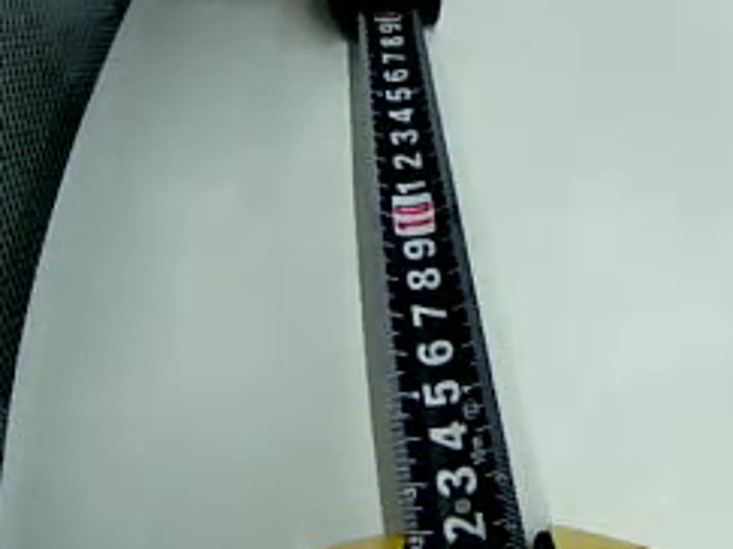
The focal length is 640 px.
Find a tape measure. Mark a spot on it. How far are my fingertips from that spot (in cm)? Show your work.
Where the fingertips would meet: pixel (478, 530), depth: about 12.5 cm
Tape measure: pixel (429, 378), depth: about 13.8 cm
Forward = object depth - fingertip depth = 13.8 - 12.5 = 1.3 cm
Right of the fingertips: about -1.0 cm
Down from the fingertips: about -3.1 cm
Straight-line distance = sqrt(forward^2 + right^2 + down^2) = sqrt(1.3^2 + (-1.0)^2 + (-3.1)^2) = 3.5 cm
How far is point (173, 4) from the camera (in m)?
0.264
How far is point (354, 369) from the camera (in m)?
0.153
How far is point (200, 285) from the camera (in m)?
0.170
